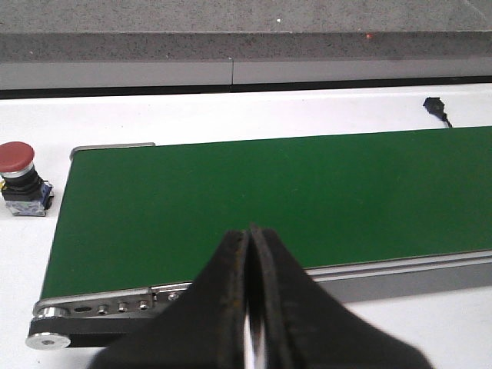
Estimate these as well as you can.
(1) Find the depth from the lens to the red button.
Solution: 14in
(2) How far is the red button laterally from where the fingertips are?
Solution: 8in to the left
